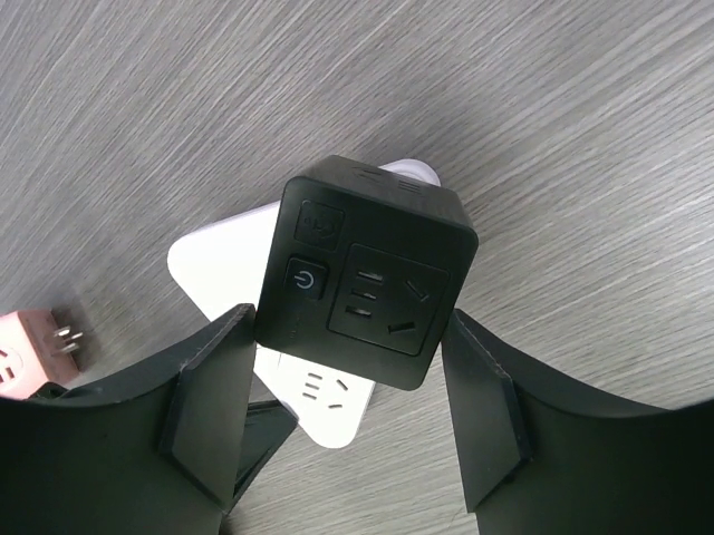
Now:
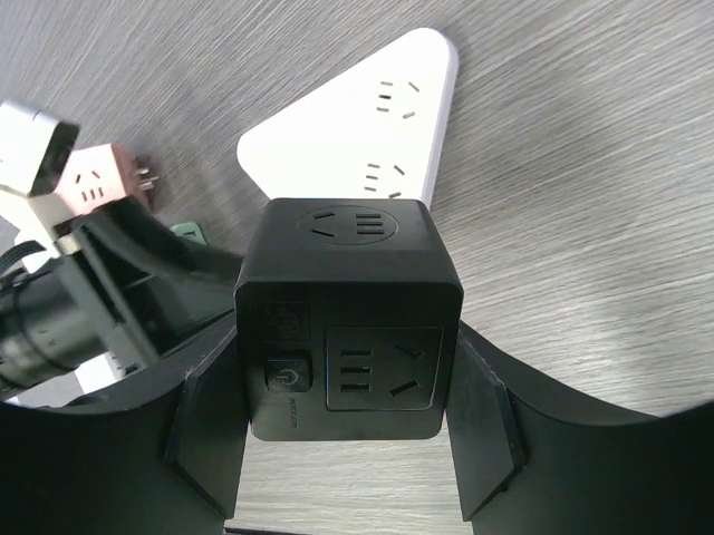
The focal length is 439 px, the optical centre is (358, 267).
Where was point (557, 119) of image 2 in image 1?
[540, 253]
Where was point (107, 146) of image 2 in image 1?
[13, 316]
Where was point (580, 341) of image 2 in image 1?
hidden
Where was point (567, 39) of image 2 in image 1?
[537, 173]
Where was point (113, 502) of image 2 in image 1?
on the gripper
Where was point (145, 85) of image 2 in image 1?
[54, 231]
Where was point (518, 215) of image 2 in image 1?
hidden
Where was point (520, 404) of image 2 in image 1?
on the gripper
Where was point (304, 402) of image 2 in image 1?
moved
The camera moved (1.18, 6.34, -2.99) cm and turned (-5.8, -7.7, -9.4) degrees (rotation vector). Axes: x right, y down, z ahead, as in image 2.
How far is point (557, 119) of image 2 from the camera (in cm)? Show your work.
Match in image 1: (540, 253)
Lens distortion: small
Corrected for the turn = (540, 253) rotated by (5.8, 7.7, 9.4) degrees = (618, 243)
Shift in y = 243 - 119 = 124 px
Pixels from centre = 243 - 267 = -24 px
Depth = (focal length * move down - pixels from centre * move ahead) / shift = (439 * 6.34 - (-24) * (-2.99)) / 124 = (2783.26 - 71.76) / 124 = 2711.5 / 124 = 21.9 cm
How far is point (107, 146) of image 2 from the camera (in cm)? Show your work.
Match in image 1: (13, 316)
Lens distortion: small
Corrected for the turn = (13, 316) rotated by (5.8, 7.7, 9.4) degrees = (100, 222)
Shift in y = 222 - 146 = 76 px
Pixels from centre = 222 - 267 = -45 px
Depth = (focal length * move down - pixels from centre * move ahead) / shift = (439 * 6.34 - (-45) * (-2.99)) / 76 = (2783.26 - 134.55) / 76 = 2648.71 / 76 = 34.9 cm
